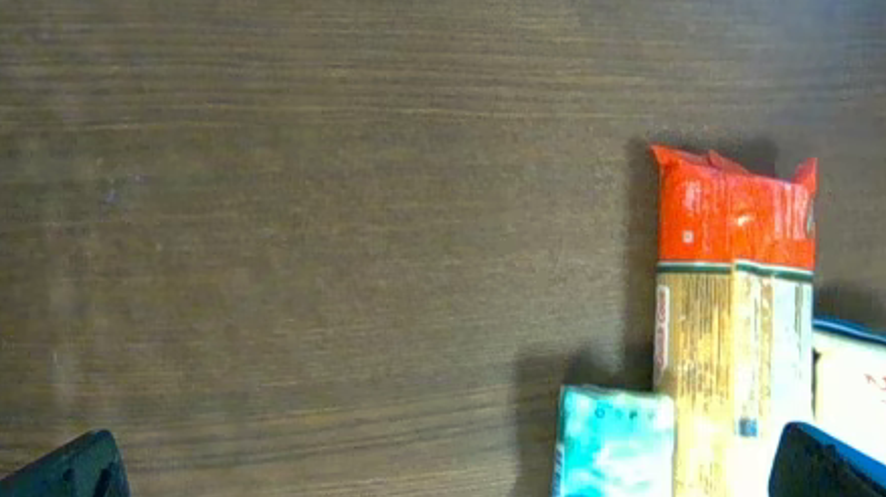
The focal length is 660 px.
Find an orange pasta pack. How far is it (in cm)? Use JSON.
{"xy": [737, 221], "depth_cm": 33.3}
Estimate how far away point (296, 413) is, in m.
0.317
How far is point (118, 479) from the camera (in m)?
0.098
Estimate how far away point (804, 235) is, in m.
0.336
